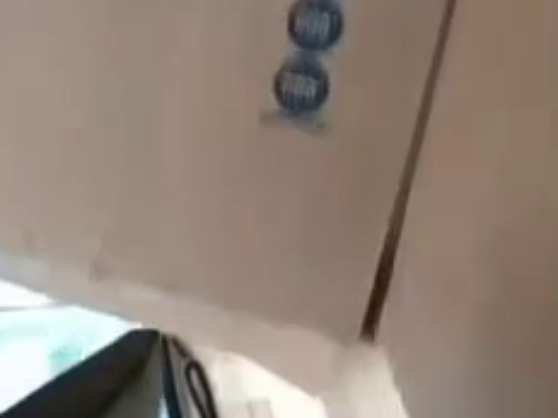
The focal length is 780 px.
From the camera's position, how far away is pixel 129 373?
0.090 meters

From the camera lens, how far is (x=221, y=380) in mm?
363

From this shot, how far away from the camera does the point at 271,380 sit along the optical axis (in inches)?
13.68

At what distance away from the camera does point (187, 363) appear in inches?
14.71

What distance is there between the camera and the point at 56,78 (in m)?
0.141

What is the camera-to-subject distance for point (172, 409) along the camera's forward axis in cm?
37.5

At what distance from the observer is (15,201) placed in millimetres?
150
